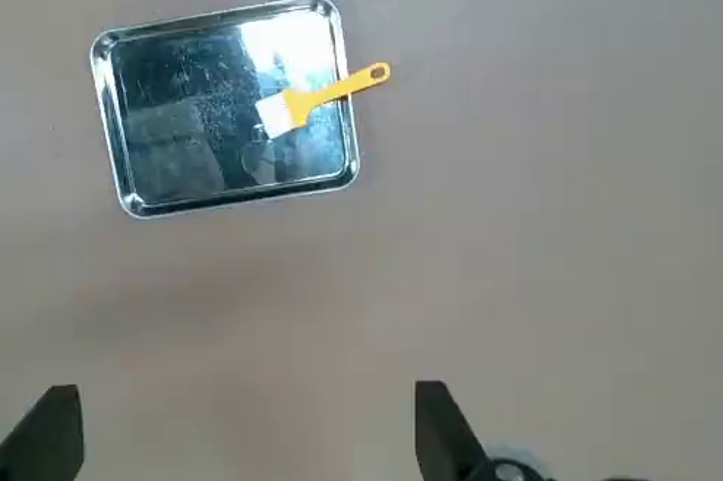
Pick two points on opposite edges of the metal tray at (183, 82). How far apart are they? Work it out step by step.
True size ≈ 20.5 cm
Edge pixels: (210, 13), (240, 201)
Size in the image = √((240 − 210)² + (201 − 13)²) = 190 px
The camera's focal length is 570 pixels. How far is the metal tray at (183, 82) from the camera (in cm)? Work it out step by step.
Distance = focal length × true size / size in the image = 570 × 20.5 / 190 = 61.5 cm
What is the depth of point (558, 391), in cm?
66.1
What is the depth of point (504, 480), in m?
0.093
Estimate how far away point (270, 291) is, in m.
0.652
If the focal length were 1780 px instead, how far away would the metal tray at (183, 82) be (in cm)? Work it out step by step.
Distance = focal length × true size / size in the image = 1780 × 20.5 / 190 = 192.1 cm
